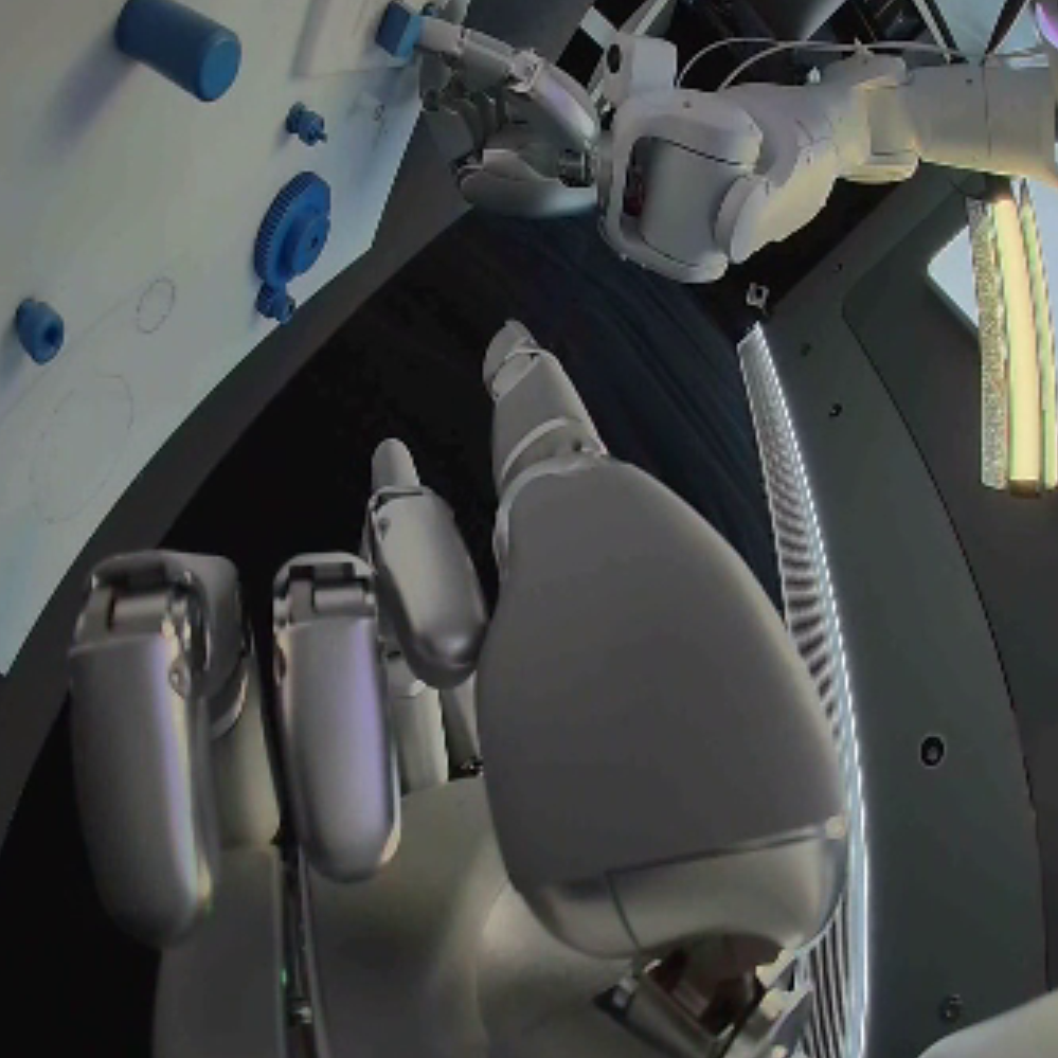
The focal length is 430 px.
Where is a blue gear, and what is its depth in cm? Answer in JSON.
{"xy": [297, 230], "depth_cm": 20.9}
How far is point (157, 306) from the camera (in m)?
0.15
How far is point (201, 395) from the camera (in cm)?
23.0
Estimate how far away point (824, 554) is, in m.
1.58
